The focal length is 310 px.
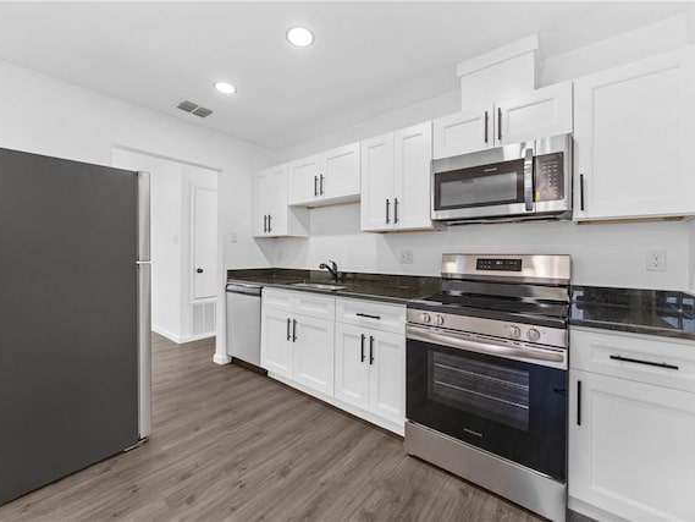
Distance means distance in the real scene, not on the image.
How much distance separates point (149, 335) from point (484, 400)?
208 centimetres

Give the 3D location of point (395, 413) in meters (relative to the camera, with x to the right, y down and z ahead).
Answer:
(0.32, 1.02, 2.10)

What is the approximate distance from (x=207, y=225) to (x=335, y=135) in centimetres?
238

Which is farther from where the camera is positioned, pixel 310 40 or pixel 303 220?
pixel 303 220

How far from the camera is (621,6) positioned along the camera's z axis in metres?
1.71

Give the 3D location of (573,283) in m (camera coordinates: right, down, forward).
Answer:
(1.45, 0.14, 2.03)

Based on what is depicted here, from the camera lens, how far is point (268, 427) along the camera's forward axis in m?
2.25

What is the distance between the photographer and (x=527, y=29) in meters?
1.89

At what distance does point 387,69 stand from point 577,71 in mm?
1238

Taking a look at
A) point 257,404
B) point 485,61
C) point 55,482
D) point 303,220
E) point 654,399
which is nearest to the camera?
point 654,399

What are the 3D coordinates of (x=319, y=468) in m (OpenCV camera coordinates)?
(-0.17, 1.21, 1.83)

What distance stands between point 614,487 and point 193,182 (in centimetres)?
491

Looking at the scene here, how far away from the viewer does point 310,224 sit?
363 centimetres

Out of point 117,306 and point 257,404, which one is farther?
point 257,404

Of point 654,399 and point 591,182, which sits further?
point 591,182

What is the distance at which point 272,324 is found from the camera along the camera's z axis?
297cm

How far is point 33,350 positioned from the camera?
1600 mm

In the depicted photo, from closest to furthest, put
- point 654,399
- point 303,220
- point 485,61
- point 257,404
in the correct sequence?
point 654,399 → point 485,61 → point 257,404 → point 303,220

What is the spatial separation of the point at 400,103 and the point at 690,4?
1.75m

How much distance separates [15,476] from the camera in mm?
1542

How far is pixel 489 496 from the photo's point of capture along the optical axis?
5.37ft

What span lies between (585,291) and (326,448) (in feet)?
6.31

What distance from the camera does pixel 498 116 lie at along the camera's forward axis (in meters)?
2.00
